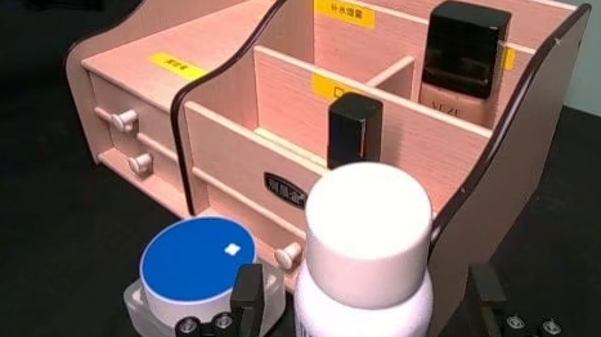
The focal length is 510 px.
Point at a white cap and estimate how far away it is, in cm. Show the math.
Position in the image: (366, 209)
Endpoints: (368, 162), (368, 308)
Apparent size = 308 - 162 = 146 px
Real size: about 4.0 cm
Depth = focal length * real size / apparent size = 510 * 4.0 / 146 = 14.0 cm
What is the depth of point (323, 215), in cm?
13.6
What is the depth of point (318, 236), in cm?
13.3
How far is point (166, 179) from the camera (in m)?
0.352
